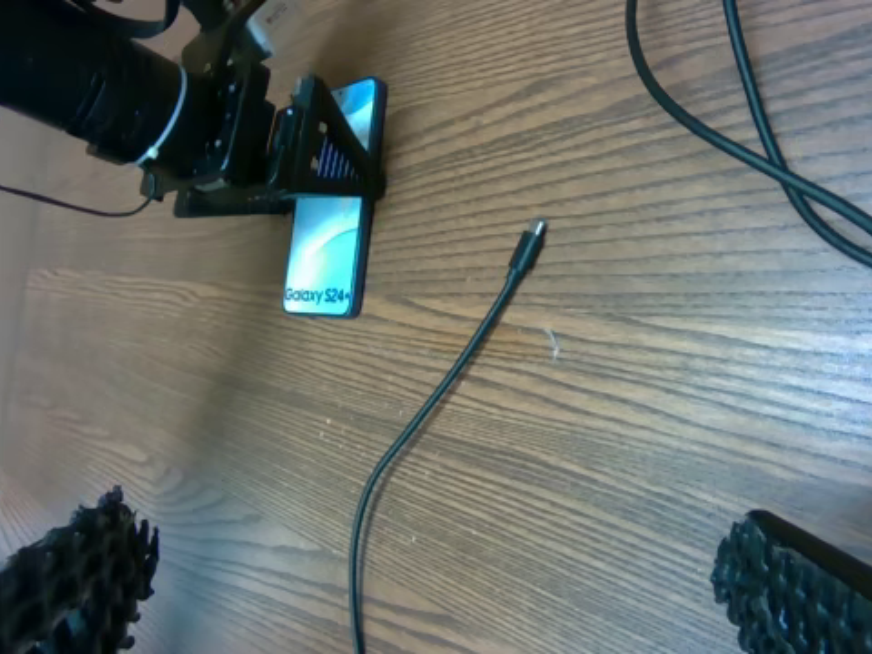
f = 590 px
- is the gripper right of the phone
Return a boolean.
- true
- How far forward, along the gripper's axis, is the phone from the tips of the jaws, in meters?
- 0.308 metres
